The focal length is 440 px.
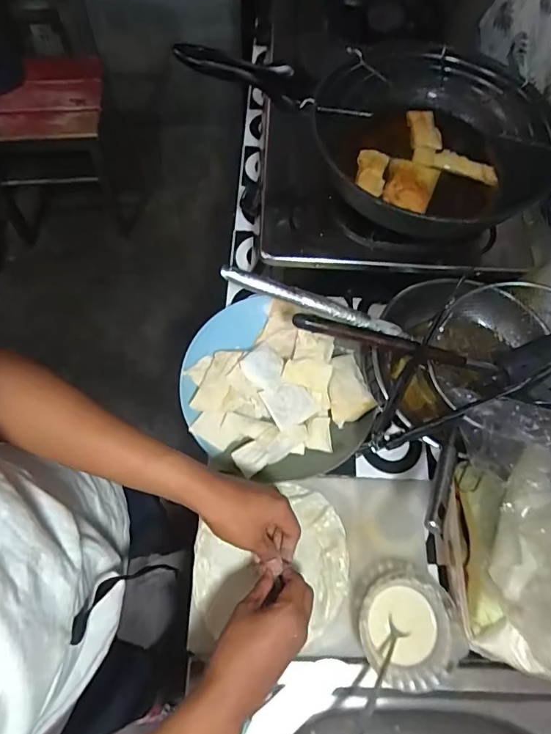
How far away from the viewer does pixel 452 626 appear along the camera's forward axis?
1.608ft

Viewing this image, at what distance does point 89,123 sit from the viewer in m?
1.35

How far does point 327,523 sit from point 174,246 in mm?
1460

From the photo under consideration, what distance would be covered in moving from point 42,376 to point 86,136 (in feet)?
4.04

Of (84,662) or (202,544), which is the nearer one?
(84,662)

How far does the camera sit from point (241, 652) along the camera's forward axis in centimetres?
39.9

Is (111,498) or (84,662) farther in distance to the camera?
(111,498)

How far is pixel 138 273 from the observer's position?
1.74m

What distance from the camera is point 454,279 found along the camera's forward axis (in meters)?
0.61

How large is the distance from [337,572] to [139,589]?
36.79 inches

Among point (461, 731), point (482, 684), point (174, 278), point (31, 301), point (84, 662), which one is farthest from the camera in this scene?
point (174, 278)

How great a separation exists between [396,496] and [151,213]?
5.054ft

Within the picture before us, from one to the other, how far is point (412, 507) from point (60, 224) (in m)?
1.58

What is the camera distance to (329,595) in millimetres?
543

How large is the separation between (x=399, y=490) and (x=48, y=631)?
42.5 cm

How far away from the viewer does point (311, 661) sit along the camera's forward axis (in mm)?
516

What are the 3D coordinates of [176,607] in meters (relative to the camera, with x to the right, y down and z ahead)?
(-0.275, 0.668, 1.271)

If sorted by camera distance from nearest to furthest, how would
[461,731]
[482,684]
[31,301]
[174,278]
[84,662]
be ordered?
[84,662]
[482,684]
[461,731]
[31,301]
[174,278]

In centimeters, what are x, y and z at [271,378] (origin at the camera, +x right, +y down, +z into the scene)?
(-0.4, 1.5, 59.2)

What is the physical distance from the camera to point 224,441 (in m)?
0.59

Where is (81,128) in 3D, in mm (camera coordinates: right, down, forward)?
(-584, -721, 1324)

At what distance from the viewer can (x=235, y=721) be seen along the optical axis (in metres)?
0.38
